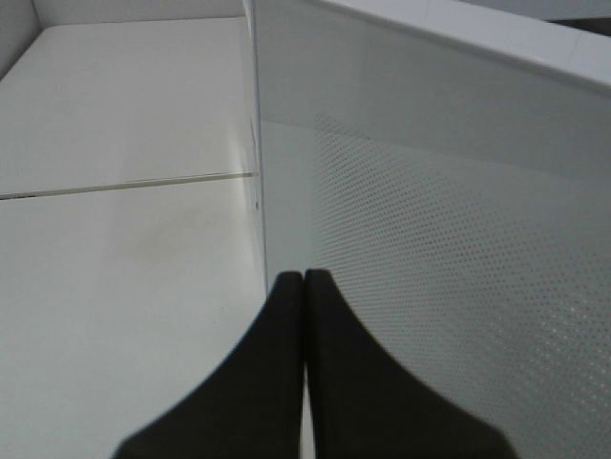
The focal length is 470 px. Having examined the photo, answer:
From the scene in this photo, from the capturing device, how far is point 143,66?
821mm

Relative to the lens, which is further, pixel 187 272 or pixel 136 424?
pixel 187 272

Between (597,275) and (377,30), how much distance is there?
0.102 m

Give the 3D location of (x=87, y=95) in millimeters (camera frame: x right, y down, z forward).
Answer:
(-330, -173, 724)

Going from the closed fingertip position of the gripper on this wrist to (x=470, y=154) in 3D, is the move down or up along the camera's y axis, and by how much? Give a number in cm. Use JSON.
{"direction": "up", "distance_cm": 4.9}

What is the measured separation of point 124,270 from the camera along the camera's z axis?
42.0 centimetres

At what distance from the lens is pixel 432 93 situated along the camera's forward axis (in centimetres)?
15.3

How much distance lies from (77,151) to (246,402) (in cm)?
59.7

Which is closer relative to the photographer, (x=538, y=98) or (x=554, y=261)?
(x=538, y=98)

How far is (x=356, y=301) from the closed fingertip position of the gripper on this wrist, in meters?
0.127

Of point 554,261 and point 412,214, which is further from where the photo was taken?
point 412,214

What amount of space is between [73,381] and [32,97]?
0.541 metres

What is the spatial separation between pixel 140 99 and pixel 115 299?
408mm

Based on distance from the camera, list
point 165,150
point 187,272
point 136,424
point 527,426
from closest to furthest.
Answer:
1. point 527,426
2. point 136,424
3. point 187,272
4. point 165,150

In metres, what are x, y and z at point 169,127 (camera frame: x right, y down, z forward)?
(-0.182, -0.109, 0.641)

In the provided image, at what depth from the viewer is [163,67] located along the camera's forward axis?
32.33 inches

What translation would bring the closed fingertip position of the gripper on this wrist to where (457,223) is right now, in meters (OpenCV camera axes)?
(0.056, -0.026, 0.051)

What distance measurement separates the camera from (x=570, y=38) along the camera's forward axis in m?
0.128

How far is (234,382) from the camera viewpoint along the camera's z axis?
73 mm

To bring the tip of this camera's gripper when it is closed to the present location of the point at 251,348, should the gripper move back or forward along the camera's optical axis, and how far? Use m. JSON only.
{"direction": "back", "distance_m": 0.038}

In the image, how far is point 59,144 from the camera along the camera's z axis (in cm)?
60.2

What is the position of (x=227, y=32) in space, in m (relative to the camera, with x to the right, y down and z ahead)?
(-0.157, -0.366, 0.983)

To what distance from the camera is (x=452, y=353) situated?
0.201m

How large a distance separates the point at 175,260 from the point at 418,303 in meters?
0.280

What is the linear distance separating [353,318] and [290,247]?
181 millimetres

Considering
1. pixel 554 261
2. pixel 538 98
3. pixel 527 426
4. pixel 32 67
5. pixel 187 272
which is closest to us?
pixel 538 98

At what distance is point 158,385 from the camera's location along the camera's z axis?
0.329 meters
